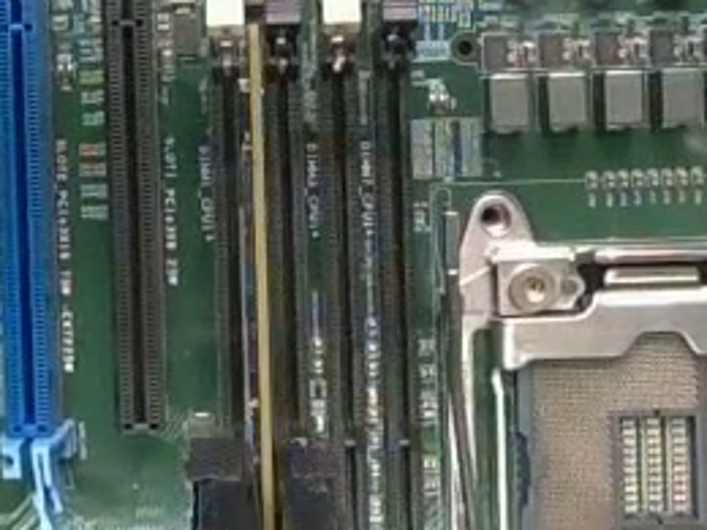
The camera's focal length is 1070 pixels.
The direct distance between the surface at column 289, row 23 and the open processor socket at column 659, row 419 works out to 10 cm.
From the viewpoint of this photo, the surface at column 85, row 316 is 20 cm away.
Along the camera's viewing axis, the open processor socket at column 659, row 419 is 21 cm out.
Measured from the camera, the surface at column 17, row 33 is 19 cm away.
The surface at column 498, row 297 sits 21 cm from the camera.
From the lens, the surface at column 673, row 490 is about 22 cm away.
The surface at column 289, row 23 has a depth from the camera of 18 cm.
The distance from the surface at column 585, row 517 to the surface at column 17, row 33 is 14 cm.
